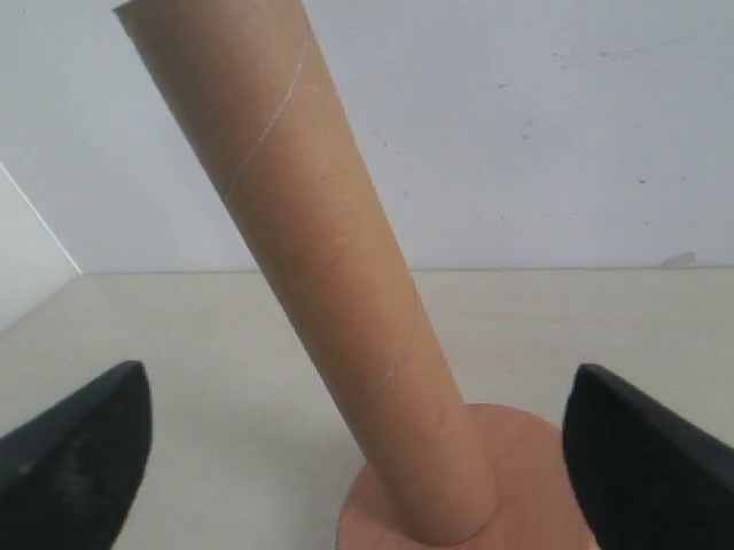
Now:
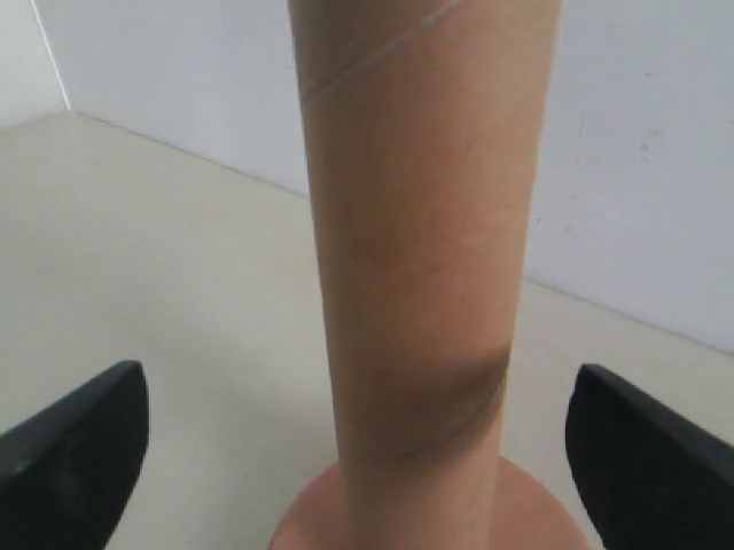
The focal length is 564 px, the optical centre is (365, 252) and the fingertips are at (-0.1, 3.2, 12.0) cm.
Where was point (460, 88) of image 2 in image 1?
[293, 165]
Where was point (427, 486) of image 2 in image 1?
[398, 412]
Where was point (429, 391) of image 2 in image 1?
[367, 342]
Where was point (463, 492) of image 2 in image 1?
[428, 410]
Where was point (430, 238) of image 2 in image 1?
[318, 248]
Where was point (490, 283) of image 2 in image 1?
[369, 262]
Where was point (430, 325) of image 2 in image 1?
[345, 299]
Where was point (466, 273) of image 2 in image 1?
[350, 261]
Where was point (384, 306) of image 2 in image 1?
[312, 298]
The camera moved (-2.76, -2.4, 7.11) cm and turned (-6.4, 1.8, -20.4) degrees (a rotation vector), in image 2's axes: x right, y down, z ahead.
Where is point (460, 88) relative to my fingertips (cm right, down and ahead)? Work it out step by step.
In image 1: (293, 165)
Lens distortion: small
Corrected for the turn = (293, 165) rotated by (6.4, -1.8, 20.4) degrees = (320, 76)
Disparity in x = 320 - 460 = -140 px
Pixels from centre = 320 - 365 = -45 px
Depth = (focal length × move right - pixels from centre × move ahead) / disparity = (564 × (-2.76) - (-45) × 7.11) / (-140) = (-1556.64 - (-319.95)) / (-140) = -1236.69 / (-140) = 8.8 cm
Right of the camera = (x - centre x) × depth / focal length = (460 - 365) × 8.8 / 564 = 1.5 cm
Down from the camera = (y - centre y) × depth / focal length = (88 - 252) × 8.8 / 564 = -2.6 cm
From the fingertips = (right, down, depth) - fingertips = (1.5, -2.6, 8.8) - (-0.1, 3.2, 12.0) = (1.6, -5.8, -3.2) cm
Between the fingers? no
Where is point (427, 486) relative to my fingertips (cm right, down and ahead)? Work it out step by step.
In image 1: (398, 412)
Lens distortion: small
Corrected for the turn = (398, 412) rotated by (6.4, -1.8, 20.4) degrees = (335, 345)
Disparity in y = 345 - 486 = -141 px
Pixels from centre = 345 - 252 = 93 px
Depth = (focal length × move down - pixels from centre × move ahead) / disparity = (564 × (-2.4) - 93 × 7.11) / (-141) = (-1353.6 - 661.23) / (-141) = -2014.83 / (-141) = 14.3 cm
Right of the camera = (x - centre x) × depth / focal length = (427 - 365) × 14.3 / 564 = 1.6 cm
Down from the camera = (y - centre y) × depth / focal length = (486 - 252) × 14.3 / 564 = 5.9 cm
From the fingertips = (right, down, depth) - fingertips = (1.6, 5.9, 14.3) - (-0.1, 3.2, 12.0) = (1.7, 2.7, 2.3) cm
Between the fingers? no
